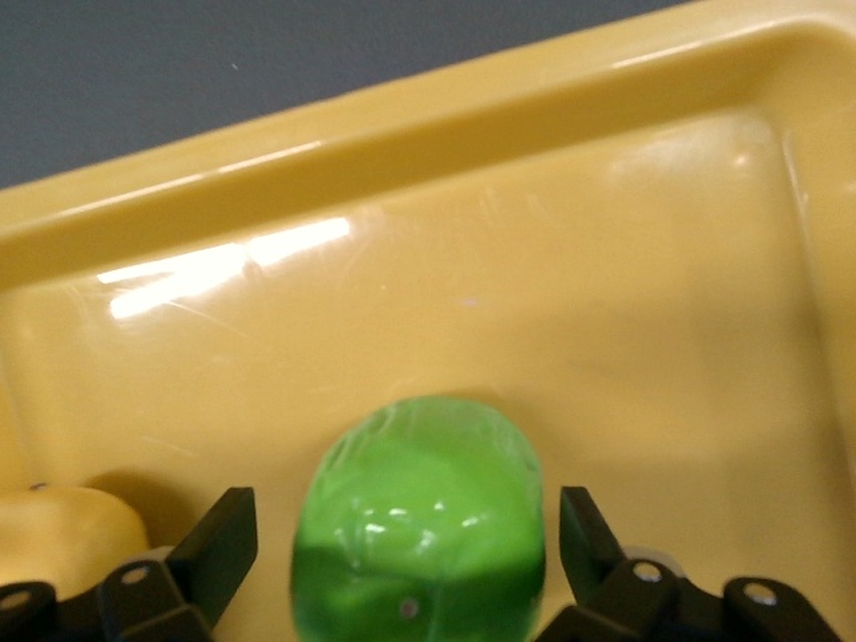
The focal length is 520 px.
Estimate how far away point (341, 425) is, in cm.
17.8
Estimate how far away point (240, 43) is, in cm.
17.3
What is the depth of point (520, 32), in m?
0.166
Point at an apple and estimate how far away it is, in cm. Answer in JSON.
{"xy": [421, 514], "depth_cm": 11.9}
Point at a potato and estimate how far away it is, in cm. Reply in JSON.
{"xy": [60, 535], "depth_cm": 14.1}
